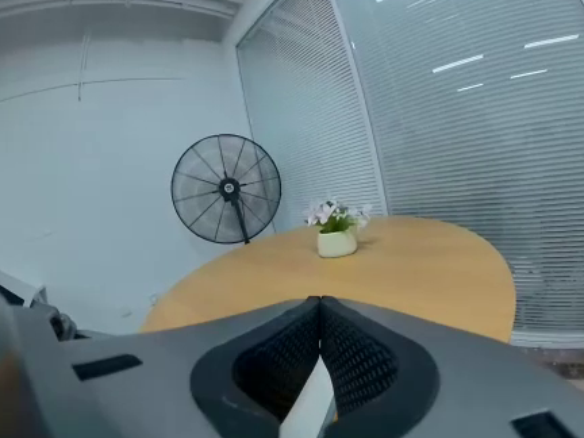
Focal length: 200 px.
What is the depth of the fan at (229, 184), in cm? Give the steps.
Physical span ≈ 73.7 cm
Edge pixels: (187, 227), (264, 150)
Apparent span = √((264 − 187)² + (227 − 150)²) = 109 px
Distance = focal length × physical span / apparent span = 200 × 73.7 / 109 = 135.2 cm
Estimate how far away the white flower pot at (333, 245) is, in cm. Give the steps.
Physical span ≈ 11.6 cm
Edge pixels: (318, 246), (356, 241)
Apparent span = √((356 − 318)² + (246 − 241)²) = 38 px
Distance = focal length × physical span / apparent span = 200 × 11.6 / 38 = 61.1 cm
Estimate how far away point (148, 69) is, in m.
1.22
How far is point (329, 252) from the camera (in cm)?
61.0
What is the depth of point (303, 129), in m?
1.26
